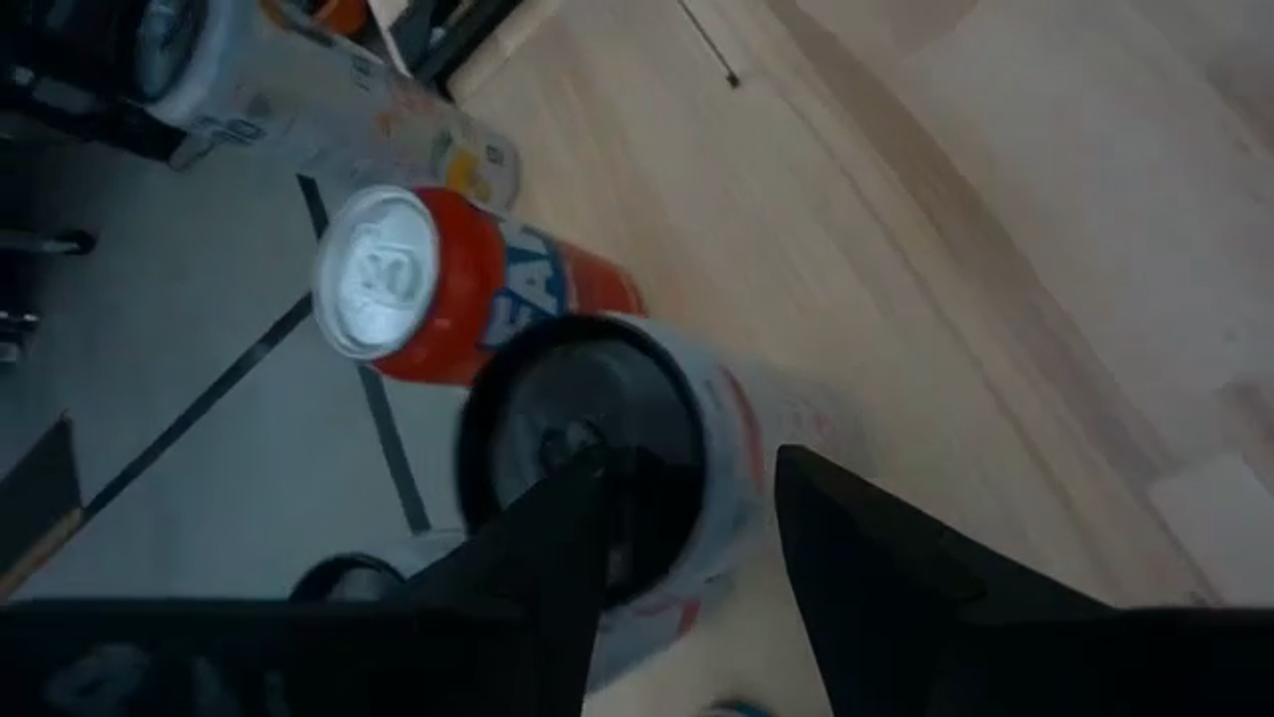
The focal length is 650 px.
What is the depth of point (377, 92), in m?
0.252
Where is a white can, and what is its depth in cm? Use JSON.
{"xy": [271, 86], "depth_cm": 21.8}
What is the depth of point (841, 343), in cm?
24.6
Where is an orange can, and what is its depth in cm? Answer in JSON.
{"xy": [440, 275], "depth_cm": 18.7}
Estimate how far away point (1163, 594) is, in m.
0.304
